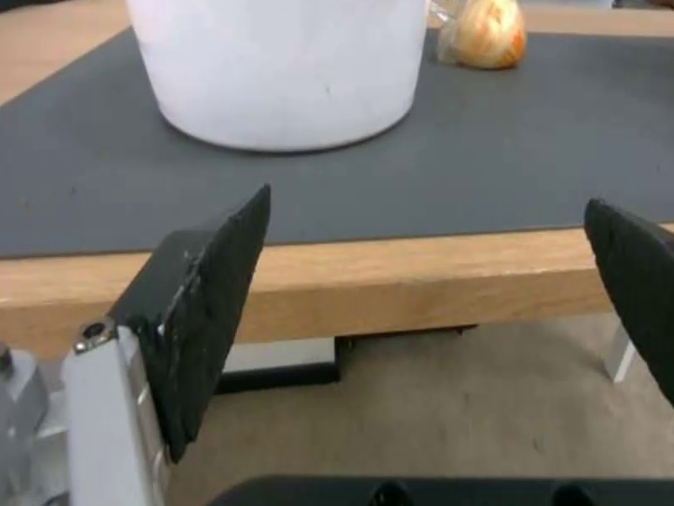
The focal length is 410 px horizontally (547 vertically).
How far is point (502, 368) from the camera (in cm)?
122.2
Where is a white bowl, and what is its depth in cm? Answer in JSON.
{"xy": [281, 28], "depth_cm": 21.9}
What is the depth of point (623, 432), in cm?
110.4
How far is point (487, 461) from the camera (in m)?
1.019
